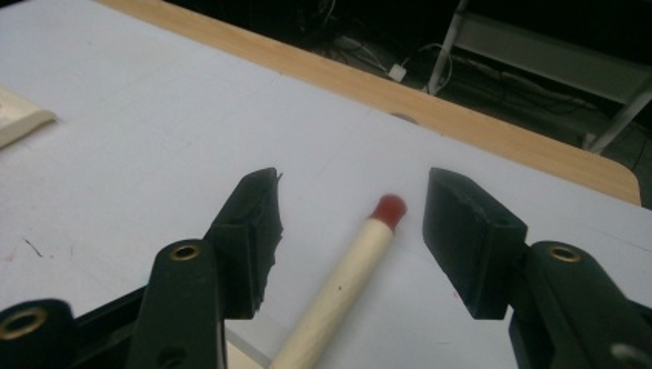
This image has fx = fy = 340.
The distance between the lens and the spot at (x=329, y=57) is 6 feet.
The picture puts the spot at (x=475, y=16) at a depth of 4 feet.
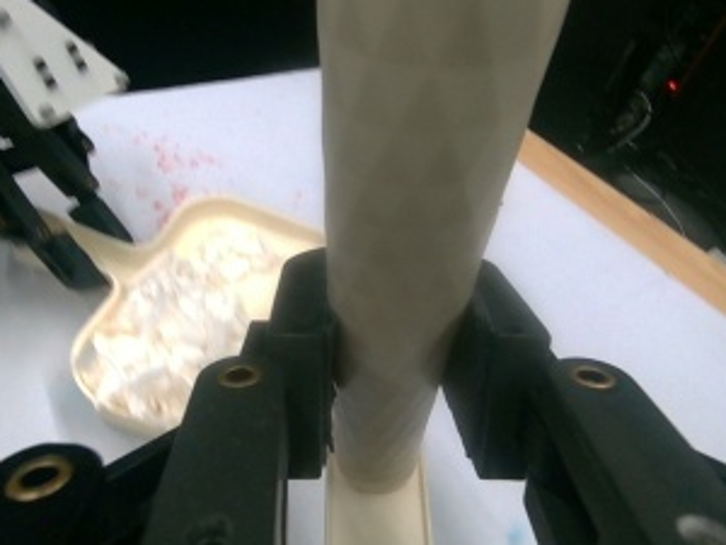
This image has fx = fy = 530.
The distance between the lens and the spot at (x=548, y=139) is 5 feet.
